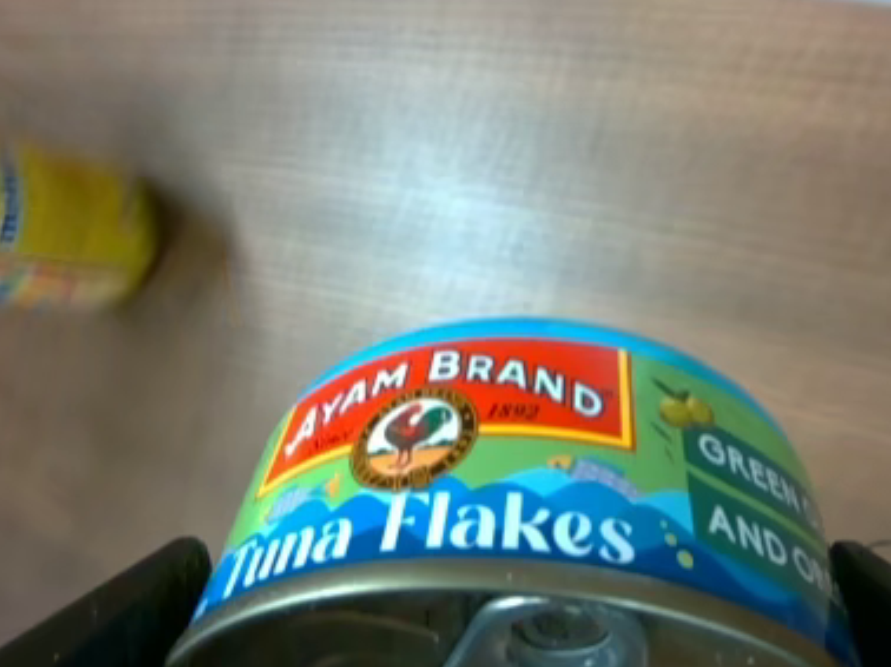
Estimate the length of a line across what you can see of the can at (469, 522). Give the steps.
Actual size ≈ 6.2 cm
Endpoints: (234, 522), (821, 522)
Size in the image = 821 − 234 = 587 px
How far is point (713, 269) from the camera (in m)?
0.202
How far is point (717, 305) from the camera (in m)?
0.202
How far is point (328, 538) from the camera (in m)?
0.067
